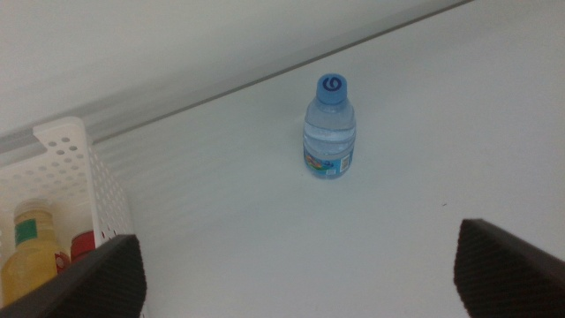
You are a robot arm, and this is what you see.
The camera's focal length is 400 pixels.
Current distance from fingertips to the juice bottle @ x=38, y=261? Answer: approx. 44.3cm
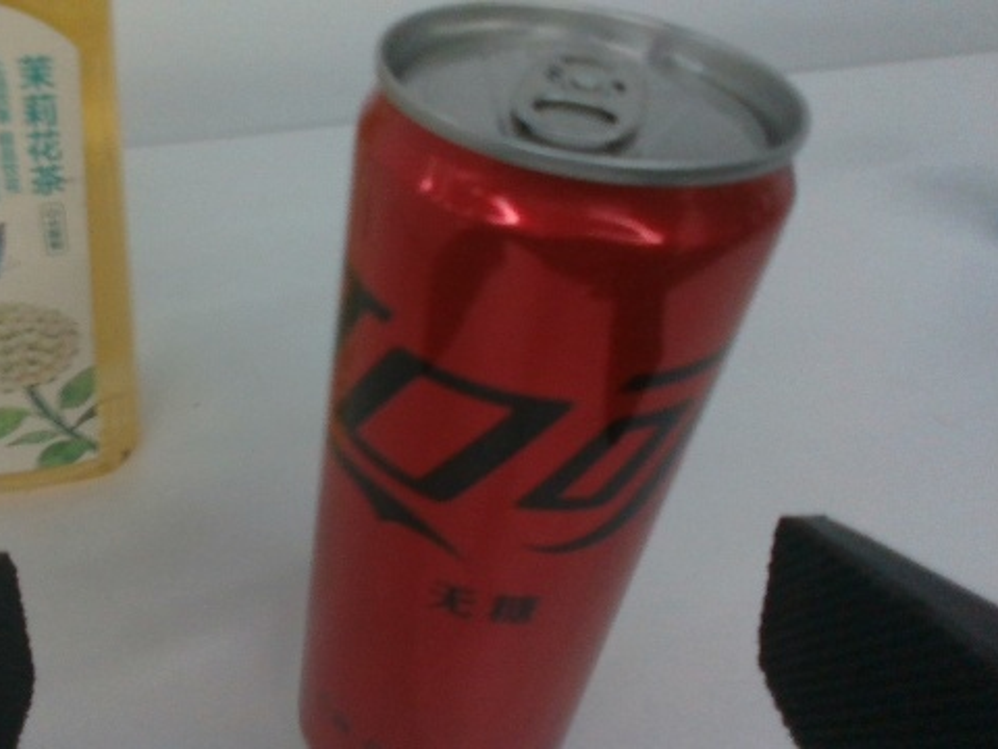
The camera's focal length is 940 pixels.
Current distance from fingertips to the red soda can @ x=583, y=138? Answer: approx. 6.1cm
